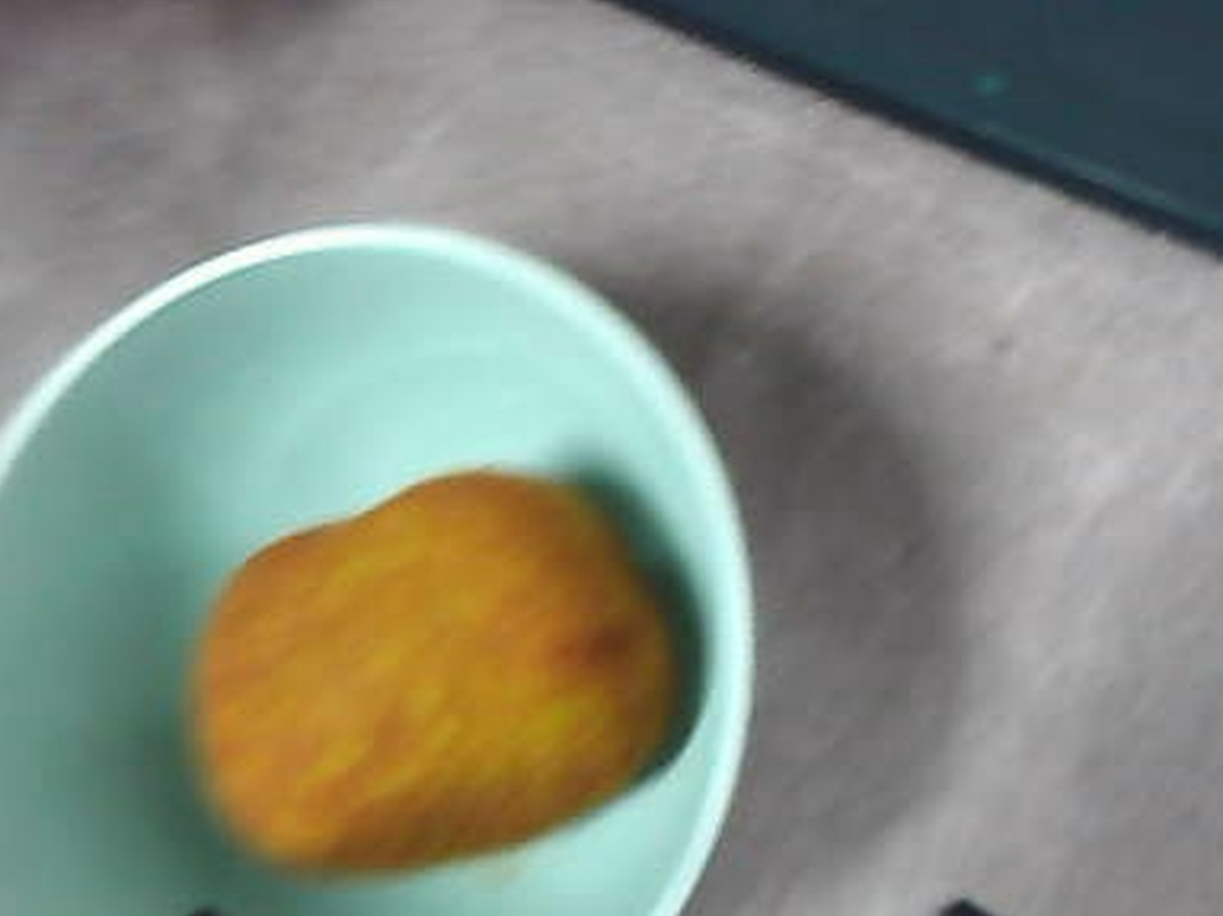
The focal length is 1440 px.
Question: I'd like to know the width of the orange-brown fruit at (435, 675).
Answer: 7.2cm

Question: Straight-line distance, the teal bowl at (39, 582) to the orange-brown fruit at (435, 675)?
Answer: 6.7cm

